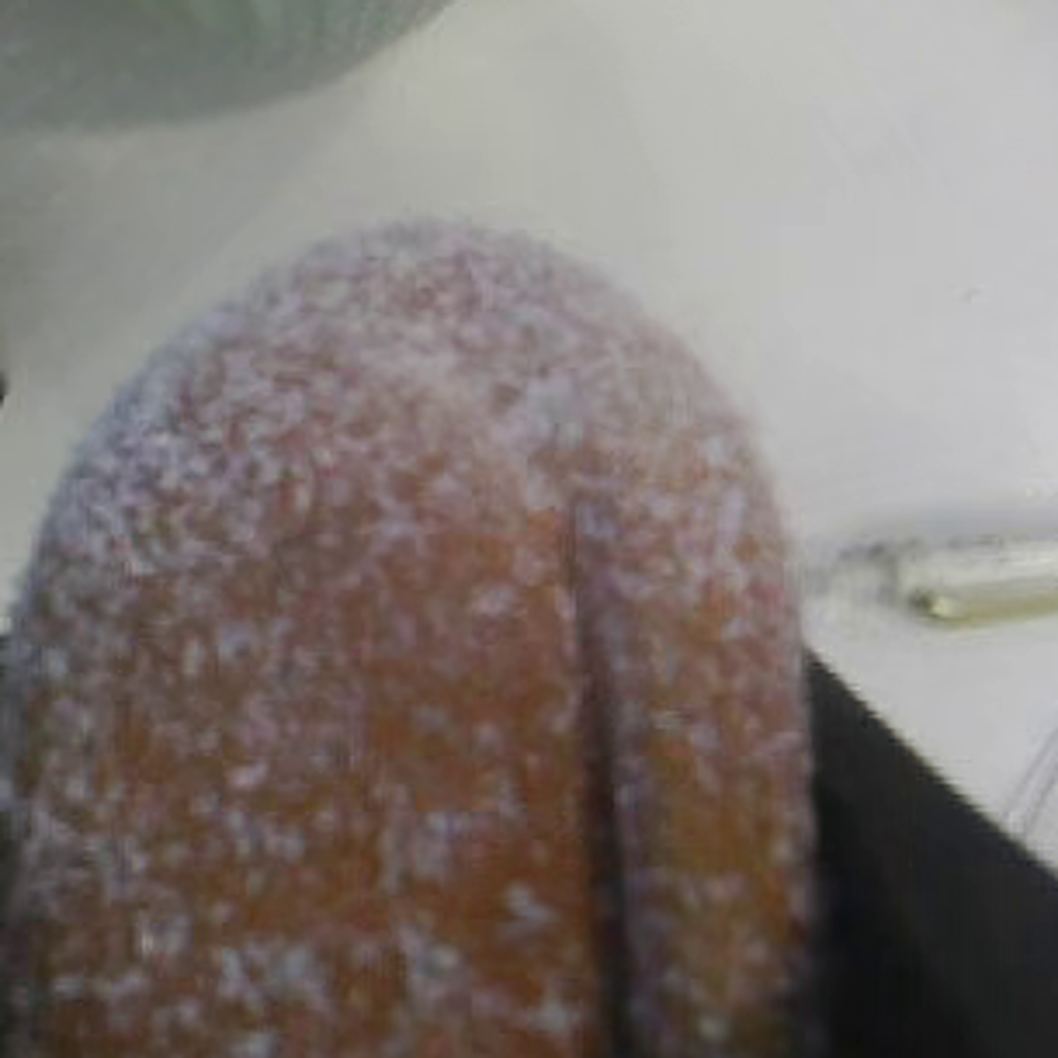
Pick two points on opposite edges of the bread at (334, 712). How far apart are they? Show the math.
Physical size ≈ 4.4 cm
Edges: (1, 712), (803, 712)
Size in the image = 803 − 1 = 802 px
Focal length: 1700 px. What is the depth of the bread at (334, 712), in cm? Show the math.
Distance from the camera = focal length × physical size / size in the image = 1700 × 4.4 / 802 = 9.3 cm
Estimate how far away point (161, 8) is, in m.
0.283
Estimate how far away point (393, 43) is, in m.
0.312
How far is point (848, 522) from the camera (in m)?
0.298
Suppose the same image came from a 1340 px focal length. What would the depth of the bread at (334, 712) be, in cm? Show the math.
Distance from the camera = focal length × physical size / size in the image = 1340 × 4.4 / 802 = 7.4 cm
